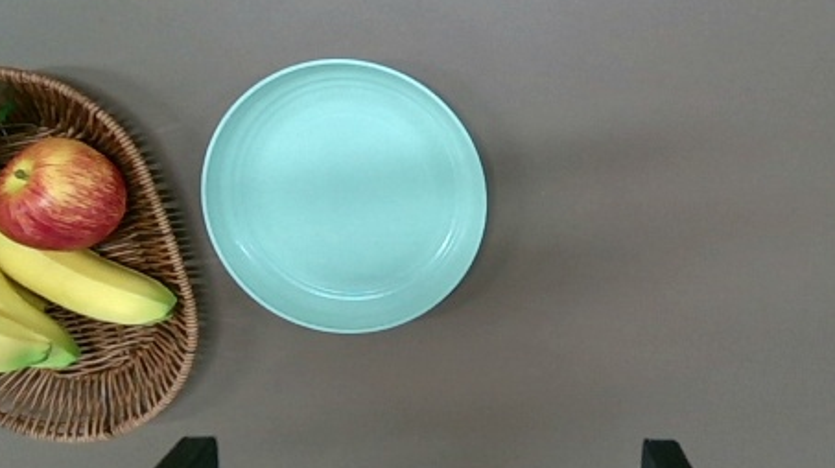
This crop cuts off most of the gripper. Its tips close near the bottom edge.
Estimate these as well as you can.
Prompt: How far left or right of the fingertips is the apple? Report lengths in mm. No need to be exact.
Response: 254 mm left

Prompt: so is the plate at (347, 194) left of the tool tip or what
Answer yes or no.
Response: yes

Prompt: how far till the fingertips are even with the plate at (347, 194)
Report lengths in mm. No need to be exact.
Response: 357 mm

Prompt: Robot, how far forward along the gripper's pointing direction is the apple from your fingertips? Report lengths in mm. No need to be exact.
Response: 288 mm

